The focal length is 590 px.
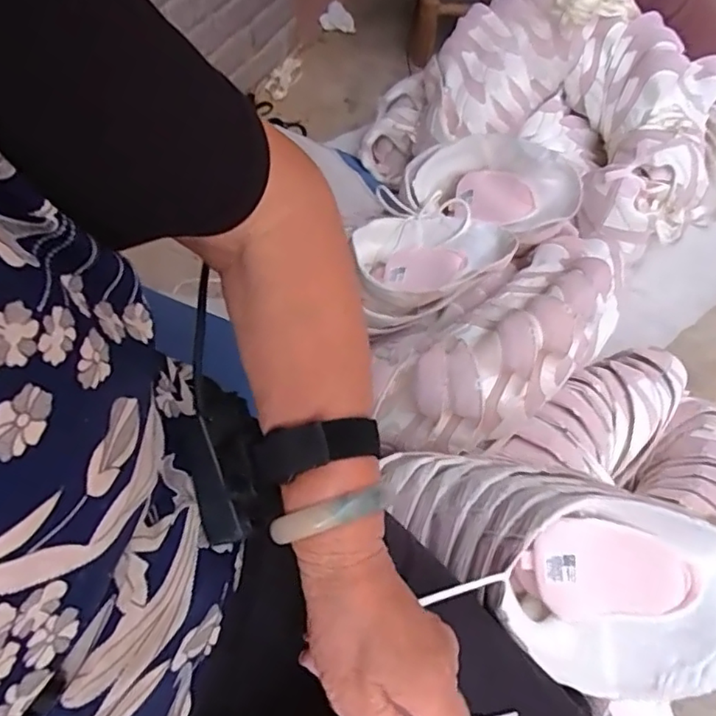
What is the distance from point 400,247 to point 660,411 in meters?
0.393

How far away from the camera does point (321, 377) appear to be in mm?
300

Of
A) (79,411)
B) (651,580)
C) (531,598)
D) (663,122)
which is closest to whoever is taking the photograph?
(79,411)

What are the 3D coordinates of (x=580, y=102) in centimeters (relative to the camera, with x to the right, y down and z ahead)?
(40.9, -47.1, 104.3)

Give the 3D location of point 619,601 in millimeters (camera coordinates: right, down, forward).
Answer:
(198, 185, 438)

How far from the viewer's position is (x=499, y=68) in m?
0.958

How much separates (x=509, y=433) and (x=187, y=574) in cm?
42.7

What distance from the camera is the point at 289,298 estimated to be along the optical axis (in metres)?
0.301

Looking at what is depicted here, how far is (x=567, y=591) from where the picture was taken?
452 mm

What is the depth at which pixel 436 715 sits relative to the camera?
28.4 centimetres

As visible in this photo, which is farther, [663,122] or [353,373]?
[663,122]

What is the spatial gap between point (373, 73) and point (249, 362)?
133.9 cm

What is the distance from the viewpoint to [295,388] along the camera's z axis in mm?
301

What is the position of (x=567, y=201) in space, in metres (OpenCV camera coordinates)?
(0.255, -0.191, 0.694)

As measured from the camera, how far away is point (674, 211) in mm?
955

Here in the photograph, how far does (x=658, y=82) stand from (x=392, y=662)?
973 millimetres

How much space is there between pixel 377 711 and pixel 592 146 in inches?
40.61

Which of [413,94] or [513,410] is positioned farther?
[413,94]

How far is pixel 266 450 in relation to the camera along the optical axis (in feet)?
1.002

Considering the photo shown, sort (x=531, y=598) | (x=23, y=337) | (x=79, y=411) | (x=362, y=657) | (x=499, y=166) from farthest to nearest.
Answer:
1. (x=499, y=166)
2. (x=531, y=598)
3. (x=362, y=657)
4. (x=79, y=411)
5. (x=23, y=337)

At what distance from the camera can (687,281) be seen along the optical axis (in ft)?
3.208

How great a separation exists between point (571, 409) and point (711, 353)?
0.417 metres

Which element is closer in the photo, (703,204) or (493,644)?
(493,644)
